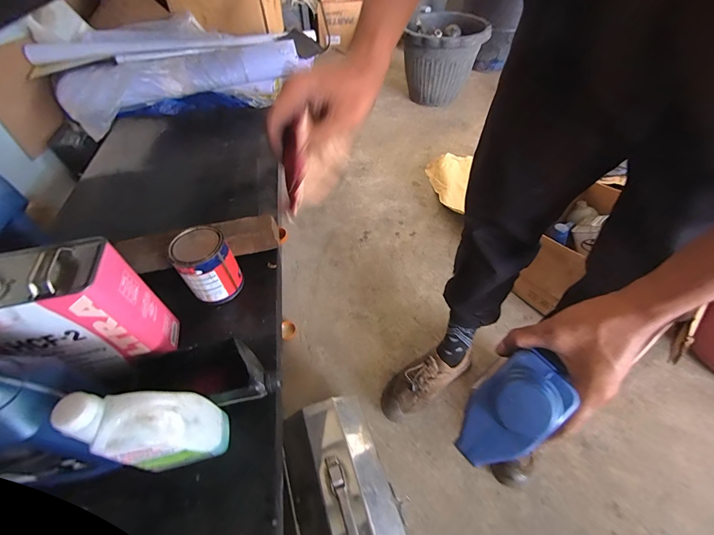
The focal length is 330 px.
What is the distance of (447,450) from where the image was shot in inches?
31.75

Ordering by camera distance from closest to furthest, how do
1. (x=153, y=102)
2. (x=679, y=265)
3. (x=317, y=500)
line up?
1. (x=679, y=265)
2. (x=317, y=500)
3. (x=153, y=102)

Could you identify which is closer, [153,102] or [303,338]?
[303,338]

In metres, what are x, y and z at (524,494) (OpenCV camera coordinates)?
(0.384, 0.522, 0.753)

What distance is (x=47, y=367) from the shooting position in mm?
419

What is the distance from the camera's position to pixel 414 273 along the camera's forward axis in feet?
3.750

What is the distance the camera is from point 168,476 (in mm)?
513

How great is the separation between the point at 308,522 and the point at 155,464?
1.032 ft

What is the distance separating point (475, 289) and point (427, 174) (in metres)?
0.986

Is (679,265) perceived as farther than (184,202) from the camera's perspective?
No

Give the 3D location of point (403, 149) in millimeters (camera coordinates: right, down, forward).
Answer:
(235, -591, 1646)

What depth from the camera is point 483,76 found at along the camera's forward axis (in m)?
1.962

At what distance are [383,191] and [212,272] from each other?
38.11 inches

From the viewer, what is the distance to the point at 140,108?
114.4 cm

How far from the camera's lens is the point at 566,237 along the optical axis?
3.248 ft

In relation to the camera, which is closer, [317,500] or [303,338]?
[317,500]

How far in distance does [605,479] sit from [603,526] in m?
0.099

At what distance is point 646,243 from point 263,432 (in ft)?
2.058

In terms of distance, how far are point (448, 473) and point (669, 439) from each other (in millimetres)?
575

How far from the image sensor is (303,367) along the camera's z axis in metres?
0.936

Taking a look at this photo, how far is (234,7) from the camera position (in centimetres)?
144.0

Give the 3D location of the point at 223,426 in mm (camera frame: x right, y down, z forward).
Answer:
(-214, 256, 526)

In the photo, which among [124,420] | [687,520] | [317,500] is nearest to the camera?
[124,420]
